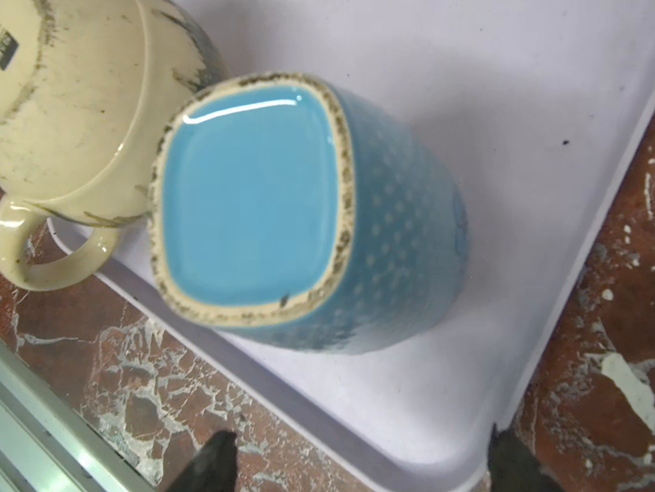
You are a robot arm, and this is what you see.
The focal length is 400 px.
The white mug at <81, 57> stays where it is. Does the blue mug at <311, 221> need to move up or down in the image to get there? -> up
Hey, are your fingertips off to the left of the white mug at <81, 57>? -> No.
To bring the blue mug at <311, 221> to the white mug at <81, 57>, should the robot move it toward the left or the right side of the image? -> left
